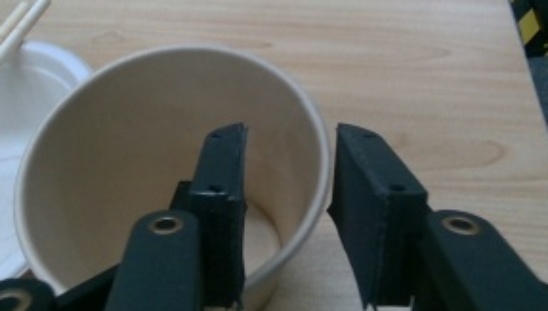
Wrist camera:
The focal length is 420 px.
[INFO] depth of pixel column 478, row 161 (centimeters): 19
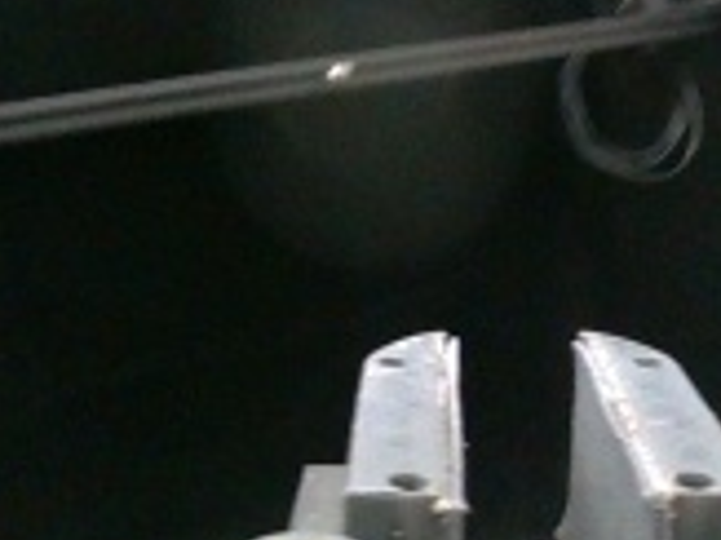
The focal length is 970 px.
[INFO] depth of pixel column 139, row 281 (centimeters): 130
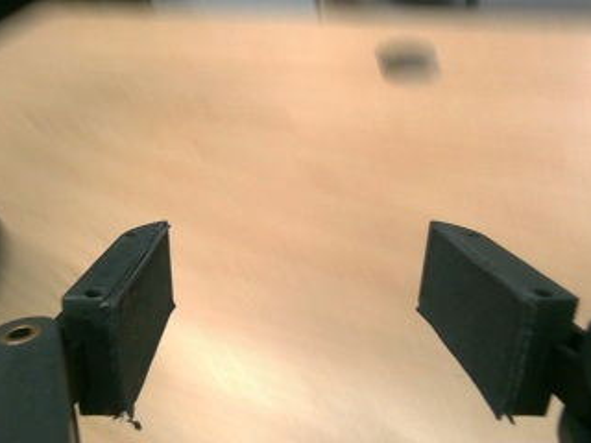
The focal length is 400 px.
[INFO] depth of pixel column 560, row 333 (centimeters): 7
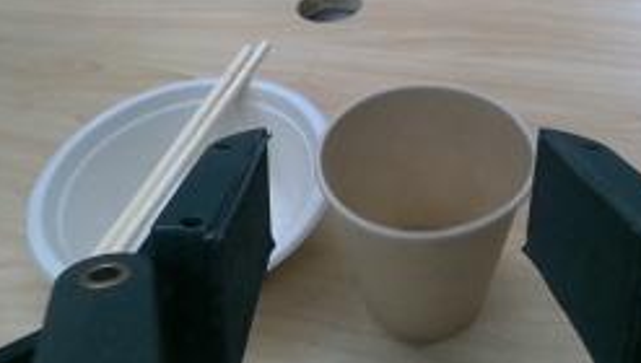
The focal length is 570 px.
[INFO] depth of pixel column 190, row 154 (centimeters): 25
